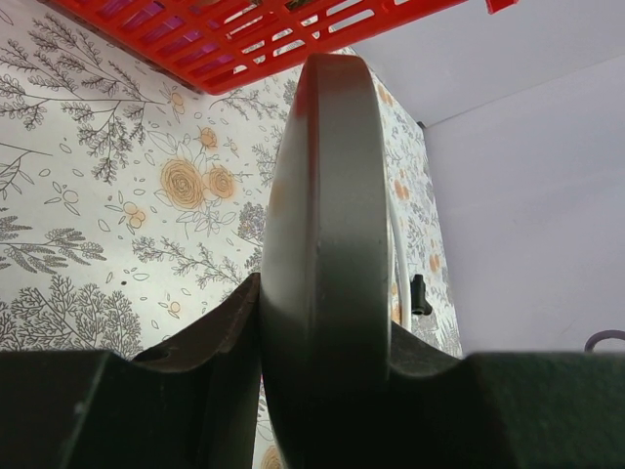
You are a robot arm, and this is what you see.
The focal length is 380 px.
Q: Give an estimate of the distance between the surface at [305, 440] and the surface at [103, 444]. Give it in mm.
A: 51 mm.
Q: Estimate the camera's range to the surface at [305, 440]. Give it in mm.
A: 72 mm.
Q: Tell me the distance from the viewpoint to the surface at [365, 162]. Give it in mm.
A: 72 mm.
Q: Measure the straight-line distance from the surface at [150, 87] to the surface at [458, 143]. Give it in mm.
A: 840 mm.
